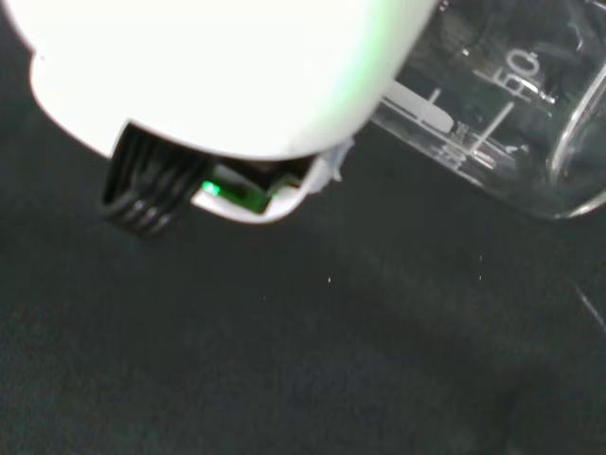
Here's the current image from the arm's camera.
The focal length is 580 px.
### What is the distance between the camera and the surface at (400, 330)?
223 mm

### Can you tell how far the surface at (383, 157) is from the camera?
238 mm

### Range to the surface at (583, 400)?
214 mm

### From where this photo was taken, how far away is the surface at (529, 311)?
221 mm

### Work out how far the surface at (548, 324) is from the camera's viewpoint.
220 mm

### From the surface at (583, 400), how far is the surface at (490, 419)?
35 mm

